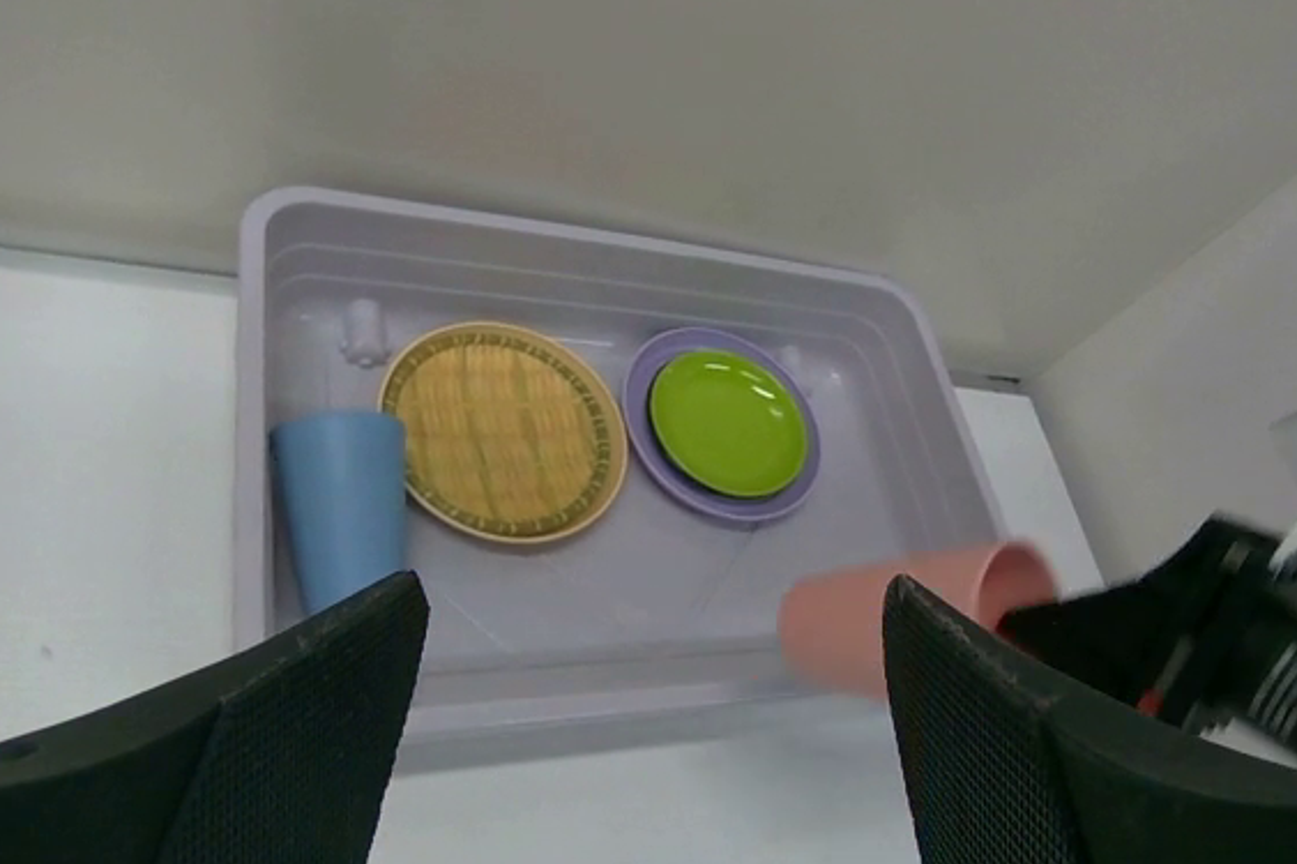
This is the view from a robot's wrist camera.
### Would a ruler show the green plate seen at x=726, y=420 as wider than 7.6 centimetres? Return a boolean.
true

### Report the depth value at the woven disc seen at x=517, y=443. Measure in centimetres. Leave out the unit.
72.1

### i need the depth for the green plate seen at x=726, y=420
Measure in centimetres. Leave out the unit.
82.5

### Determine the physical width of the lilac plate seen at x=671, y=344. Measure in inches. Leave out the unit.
7.7

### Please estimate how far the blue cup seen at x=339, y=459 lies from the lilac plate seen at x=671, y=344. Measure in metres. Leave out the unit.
0.349

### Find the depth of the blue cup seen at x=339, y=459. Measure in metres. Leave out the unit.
0.575

